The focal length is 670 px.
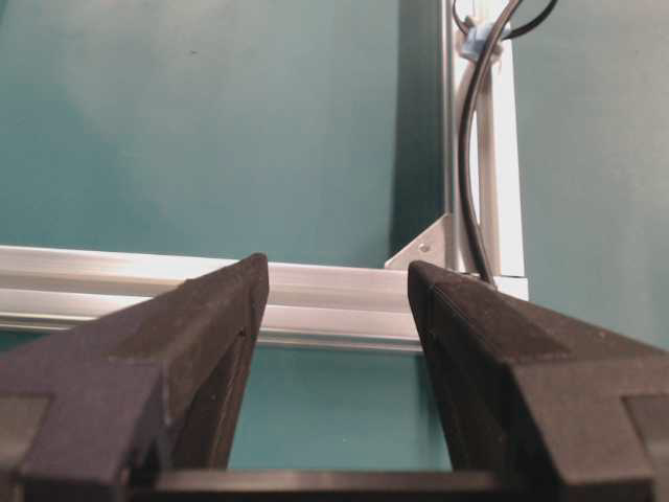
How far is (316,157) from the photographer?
0.326 meters

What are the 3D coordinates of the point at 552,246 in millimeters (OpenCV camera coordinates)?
(109, 0, 316)

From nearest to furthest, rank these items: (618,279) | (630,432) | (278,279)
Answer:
(630,432) < (278,279) < (618,279)

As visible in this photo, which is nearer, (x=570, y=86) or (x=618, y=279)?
(x=618, y=279)

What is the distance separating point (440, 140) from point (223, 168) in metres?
0.108

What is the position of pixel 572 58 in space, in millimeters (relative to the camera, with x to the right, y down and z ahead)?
(134, -101, 355)

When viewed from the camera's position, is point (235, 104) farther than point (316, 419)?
Yes

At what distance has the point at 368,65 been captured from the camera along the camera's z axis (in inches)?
13.63

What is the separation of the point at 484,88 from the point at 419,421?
0.511ft

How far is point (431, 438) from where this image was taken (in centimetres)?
28.2

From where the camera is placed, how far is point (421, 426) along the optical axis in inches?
11.17

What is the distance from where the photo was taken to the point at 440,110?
13.16 inches

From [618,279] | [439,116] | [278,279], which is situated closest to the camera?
[278,279]

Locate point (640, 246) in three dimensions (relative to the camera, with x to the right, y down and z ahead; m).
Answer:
(0.153, 0.000, 0.319)

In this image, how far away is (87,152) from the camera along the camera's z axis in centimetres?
32.0

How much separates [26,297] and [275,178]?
0.122m

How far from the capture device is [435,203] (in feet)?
1.052

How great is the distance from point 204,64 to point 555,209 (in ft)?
0.625

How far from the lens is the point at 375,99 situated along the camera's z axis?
339mm

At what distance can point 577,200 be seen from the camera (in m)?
0.326

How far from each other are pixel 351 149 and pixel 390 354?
10.3 cm

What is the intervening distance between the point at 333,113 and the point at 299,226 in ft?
0.210

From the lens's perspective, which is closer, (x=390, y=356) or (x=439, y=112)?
(x=390, y=356)
